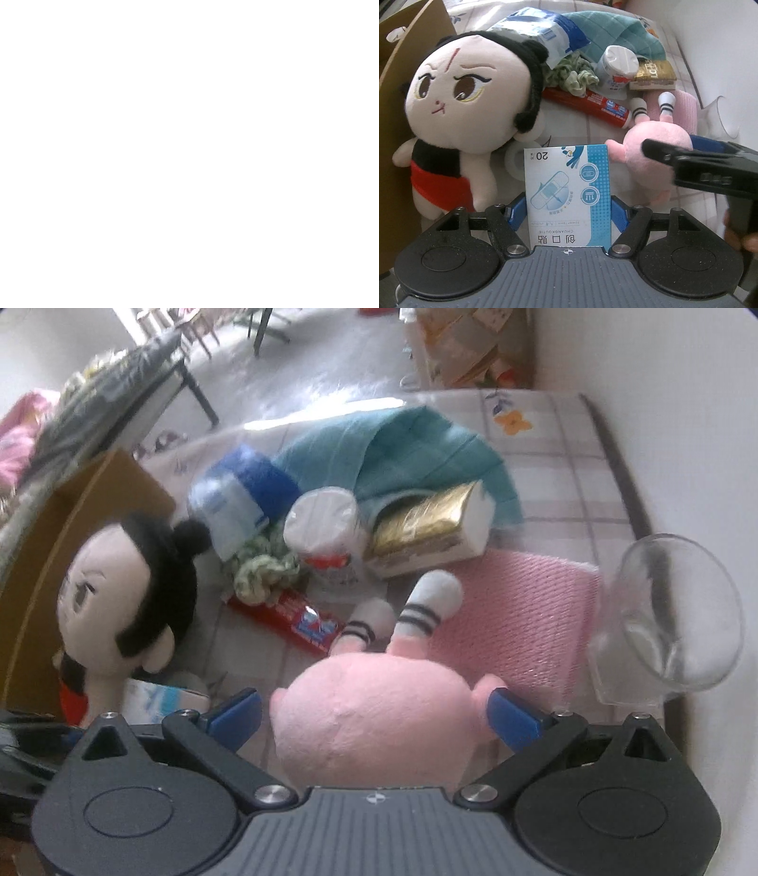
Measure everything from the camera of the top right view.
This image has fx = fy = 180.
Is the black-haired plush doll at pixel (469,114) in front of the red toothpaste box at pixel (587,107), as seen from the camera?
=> yes
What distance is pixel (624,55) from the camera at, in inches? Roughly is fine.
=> approximately 7 inches
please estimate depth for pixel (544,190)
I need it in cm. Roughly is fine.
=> approximately 12 centimetres
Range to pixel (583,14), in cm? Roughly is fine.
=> approximately 20 centimetres
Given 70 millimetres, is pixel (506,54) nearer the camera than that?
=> no
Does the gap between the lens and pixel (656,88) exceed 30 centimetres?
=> no
